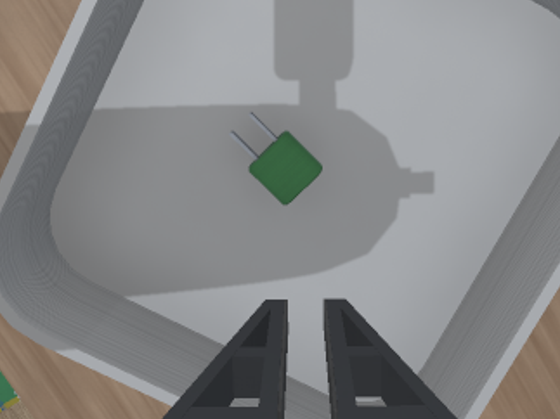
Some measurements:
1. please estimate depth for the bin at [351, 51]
0.222 meters
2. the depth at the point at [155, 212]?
0.247 meters
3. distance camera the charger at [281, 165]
0.223 meters
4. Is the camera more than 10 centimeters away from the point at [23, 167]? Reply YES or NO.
YES
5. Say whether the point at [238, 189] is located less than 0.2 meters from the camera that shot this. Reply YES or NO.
NO
